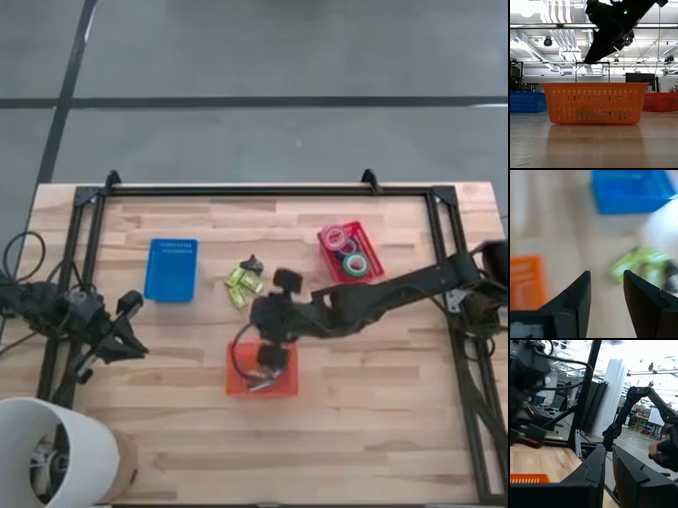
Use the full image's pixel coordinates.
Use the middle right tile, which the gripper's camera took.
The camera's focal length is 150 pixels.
The camera sees the spot at pixel <603, 204> at a depth of 10 inches.
The spot at pixel <629, 236> sits 11 inches from the camera.
The straight-line distance between the spot at pixel <515, 270> and the spot at pixel <609, 252> is 6 inches.
The distance separating the spot at pixel <603, 204> and the spot at pixel <664, 245> is roughly 6 inches.
